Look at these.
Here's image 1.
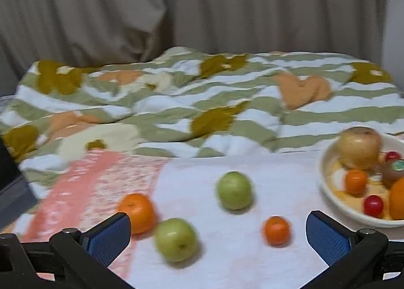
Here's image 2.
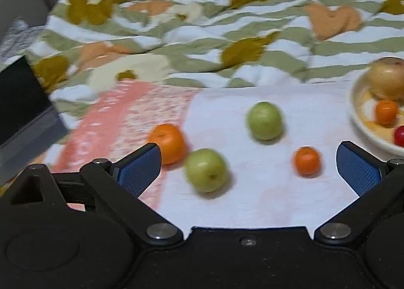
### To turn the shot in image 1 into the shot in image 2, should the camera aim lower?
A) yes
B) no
A

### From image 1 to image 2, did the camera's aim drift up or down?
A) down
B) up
A

